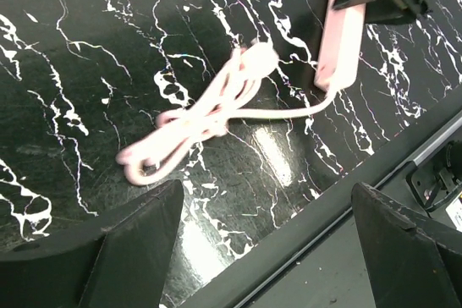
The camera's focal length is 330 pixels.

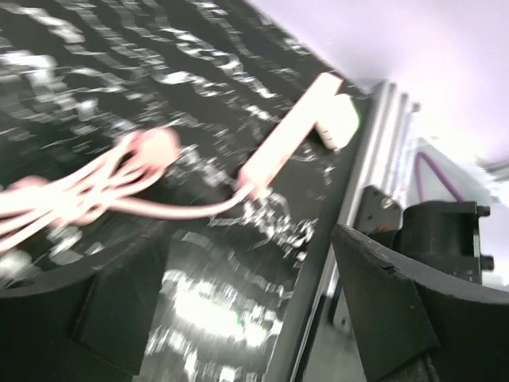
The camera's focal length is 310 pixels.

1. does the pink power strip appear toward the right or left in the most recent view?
left
